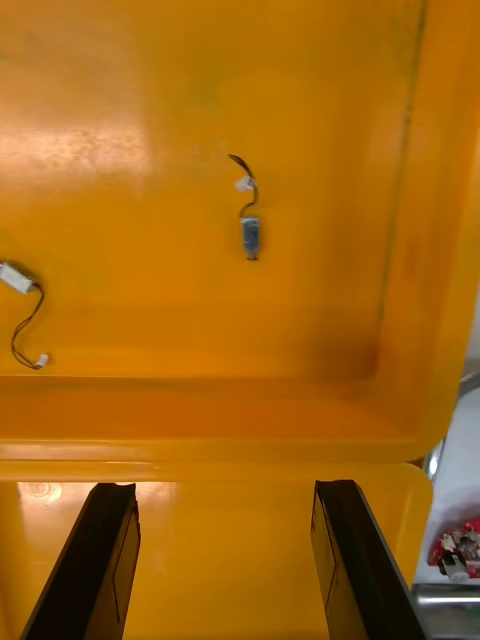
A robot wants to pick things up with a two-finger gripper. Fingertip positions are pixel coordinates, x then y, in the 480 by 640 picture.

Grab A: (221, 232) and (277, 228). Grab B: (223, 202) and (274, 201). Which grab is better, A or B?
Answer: A

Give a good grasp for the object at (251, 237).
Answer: [[224, 238], [274, 237]]

